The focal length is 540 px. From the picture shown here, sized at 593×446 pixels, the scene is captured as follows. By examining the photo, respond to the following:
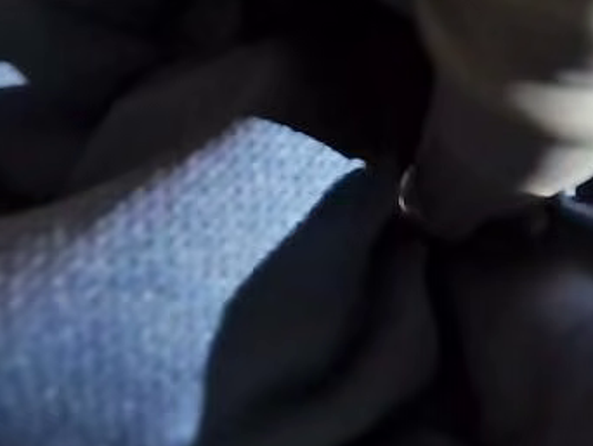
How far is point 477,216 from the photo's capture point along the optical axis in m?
0.079

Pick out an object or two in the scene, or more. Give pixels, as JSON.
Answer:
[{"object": "folds", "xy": [71, 320]}]

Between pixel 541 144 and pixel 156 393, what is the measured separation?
55 millimetres

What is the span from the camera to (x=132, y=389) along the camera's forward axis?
69 millimetres

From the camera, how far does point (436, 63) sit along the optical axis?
0.064 metres

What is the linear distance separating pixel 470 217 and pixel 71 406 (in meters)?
0.059

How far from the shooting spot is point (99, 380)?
6.8 cm

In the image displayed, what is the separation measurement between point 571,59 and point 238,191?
0.131 ft

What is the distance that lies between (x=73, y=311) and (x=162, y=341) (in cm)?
1.1

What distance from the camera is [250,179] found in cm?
6.9

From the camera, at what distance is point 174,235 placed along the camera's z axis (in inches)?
2.68

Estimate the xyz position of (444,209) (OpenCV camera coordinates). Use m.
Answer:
(0.022, -0.002, 0.079)

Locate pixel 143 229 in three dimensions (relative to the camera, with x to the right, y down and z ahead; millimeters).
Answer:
(-19, 1, 67)

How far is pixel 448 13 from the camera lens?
58mm

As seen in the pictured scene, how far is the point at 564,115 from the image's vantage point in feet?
0.192
